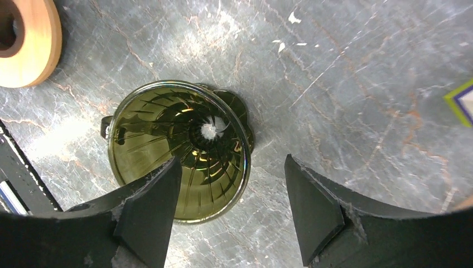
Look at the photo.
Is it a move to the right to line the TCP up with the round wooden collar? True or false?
False.
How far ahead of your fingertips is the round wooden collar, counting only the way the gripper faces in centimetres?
13.4 cm.
